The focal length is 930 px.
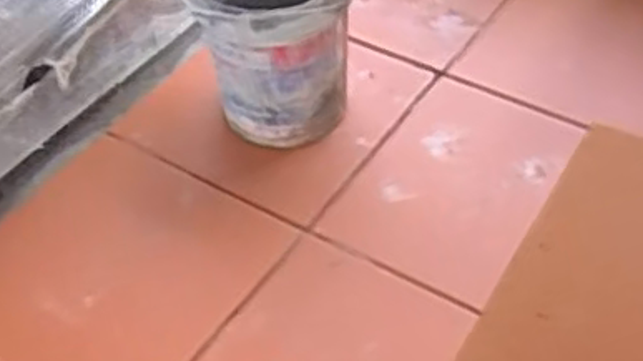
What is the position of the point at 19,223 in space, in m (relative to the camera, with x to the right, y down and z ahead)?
(-0.546, 0.079, 1.709)

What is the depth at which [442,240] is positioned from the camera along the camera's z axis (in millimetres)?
1666

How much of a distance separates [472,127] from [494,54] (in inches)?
9.07

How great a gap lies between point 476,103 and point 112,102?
769mm

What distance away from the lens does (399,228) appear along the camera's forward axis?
1.711m

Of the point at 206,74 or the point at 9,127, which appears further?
the point at 206,74

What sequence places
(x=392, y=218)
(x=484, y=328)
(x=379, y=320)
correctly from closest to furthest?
(x=484, y=328) → (x=379, y=320) → (x=392, y=218)

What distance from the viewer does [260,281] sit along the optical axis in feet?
5.391

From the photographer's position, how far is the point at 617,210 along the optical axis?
0.496m

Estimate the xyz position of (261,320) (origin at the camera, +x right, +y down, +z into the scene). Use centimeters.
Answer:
(-10.1, 23.7, 158.1)

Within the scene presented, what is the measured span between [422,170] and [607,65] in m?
0.462

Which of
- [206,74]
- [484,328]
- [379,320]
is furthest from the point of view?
[206,74]

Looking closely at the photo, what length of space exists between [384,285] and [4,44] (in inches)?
30.40

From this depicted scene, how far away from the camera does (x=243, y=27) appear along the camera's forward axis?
1.612 m

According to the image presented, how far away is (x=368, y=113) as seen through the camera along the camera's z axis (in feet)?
6.305

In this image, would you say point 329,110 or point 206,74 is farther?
point 206,74

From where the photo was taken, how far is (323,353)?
151.5 centimetres

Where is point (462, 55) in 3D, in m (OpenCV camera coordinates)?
(0.304, -0.267, 2.003)

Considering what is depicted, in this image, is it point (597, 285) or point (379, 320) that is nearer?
point (597, 285)

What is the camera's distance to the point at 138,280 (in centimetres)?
162.0

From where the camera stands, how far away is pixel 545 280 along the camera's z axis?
1.590 feet

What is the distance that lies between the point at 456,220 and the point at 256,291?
0.383m

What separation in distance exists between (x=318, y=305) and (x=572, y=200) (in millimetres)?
1126
